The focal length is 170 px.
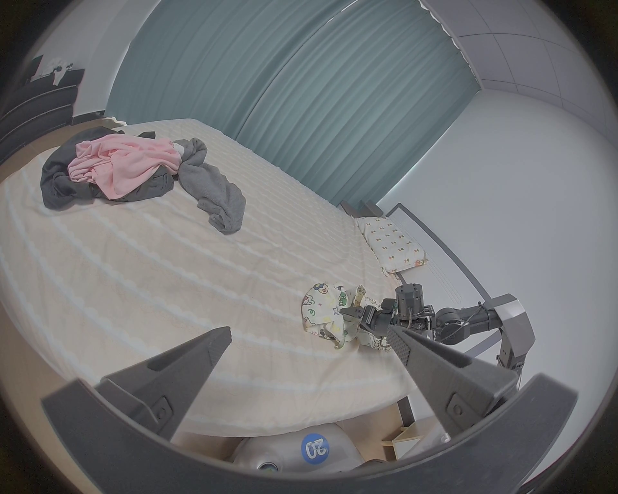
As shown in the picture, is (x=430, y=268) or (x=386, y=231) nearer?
(x=430, y=268)

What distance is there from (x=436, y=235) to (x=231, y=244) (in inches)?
57.27

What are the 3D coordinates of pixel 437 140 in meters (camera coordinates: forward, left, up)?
(1.437, -1.527, 1.259)

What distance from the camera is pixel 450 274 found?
0.941 meters

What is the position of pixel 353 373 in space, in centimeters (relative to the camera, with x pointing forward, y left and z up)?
(35.1, -11.7, -32.1)

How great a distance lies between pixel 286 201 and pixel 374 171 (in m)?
1.330

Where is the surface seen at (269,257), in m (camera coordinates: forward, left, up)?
(0.472, 0.109, -0.030)

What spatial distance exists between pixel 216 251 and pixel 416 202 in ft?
5.744

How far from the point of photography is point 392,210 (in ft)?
5.390

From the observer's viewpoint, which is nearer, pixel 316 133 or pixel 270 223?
pixel 270 223

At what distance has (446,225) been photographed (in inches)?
43.44

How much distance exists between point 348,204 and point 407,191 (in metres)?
0.691

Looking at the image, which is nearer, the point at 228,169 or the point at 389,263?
the point at 228,169

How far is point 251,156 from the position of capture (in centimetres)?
105.2

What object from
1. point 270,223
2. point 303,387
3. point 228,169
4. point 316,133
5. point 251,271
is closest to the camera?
point 303,387

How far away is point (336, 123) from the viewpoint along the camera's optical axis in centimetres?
131.2

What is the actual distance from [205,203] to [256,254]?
7.91 inches

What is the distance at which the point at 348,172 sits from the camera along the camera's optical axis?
164.8cm

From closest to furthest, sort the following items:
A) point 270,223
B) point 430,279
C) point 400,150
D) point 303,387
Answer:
point 303,387 < point 270,223 < point 430,279 < point 400,150

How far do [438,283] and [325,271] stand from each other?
962 millimetres

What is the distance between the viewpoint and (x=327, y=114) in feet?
4.124

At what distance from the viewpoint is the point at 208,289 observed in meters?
0.288

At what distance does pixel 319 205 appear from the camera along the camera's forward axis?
3.922 ft
